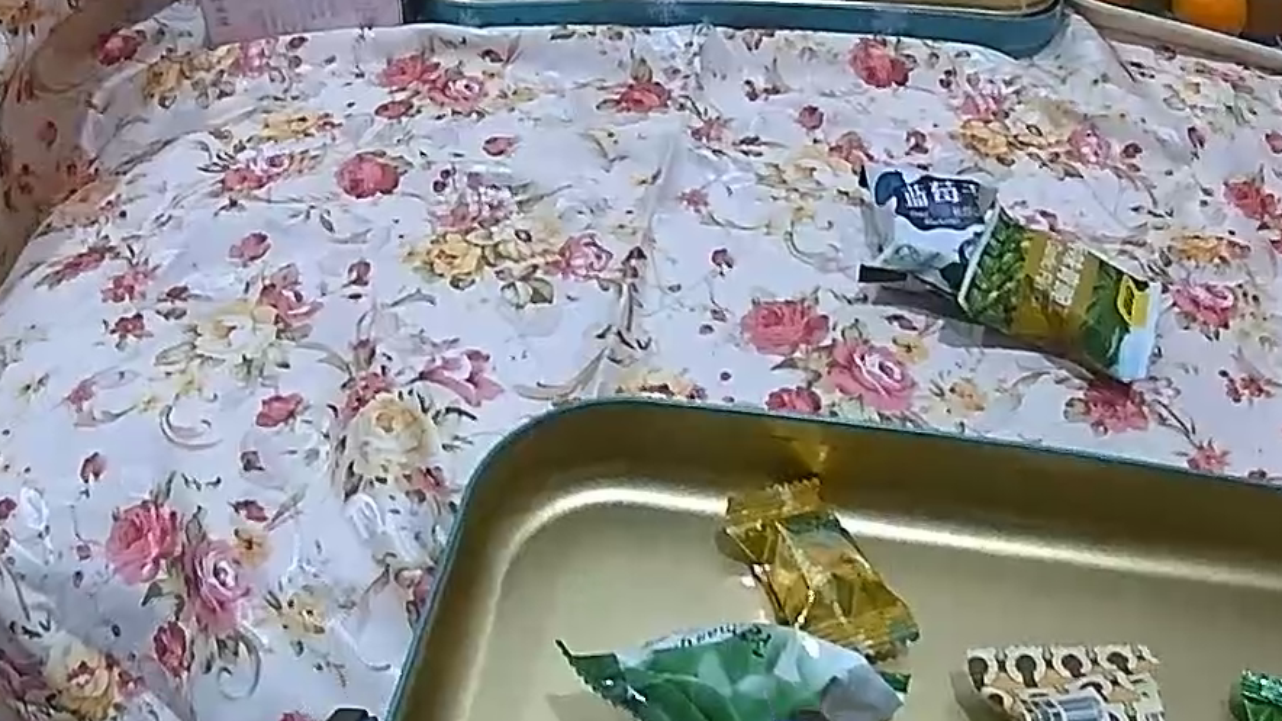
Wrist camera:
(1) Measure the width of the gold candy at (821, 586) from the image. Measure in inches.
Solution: approx. 1 in
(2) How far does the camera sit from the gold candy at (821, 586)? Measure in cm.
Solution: approx. 25 cm
